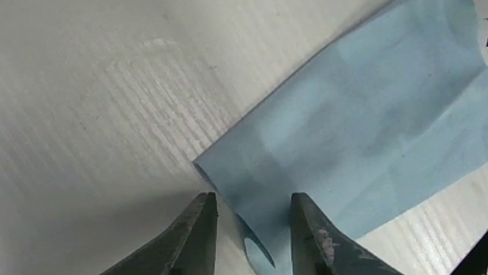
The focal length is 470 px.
Check: the light blue cloth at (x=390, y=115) lies to the left of the end effector?
nope
How far in front of the end effector tip, along its axis, is the light blue cloth?
45 mm
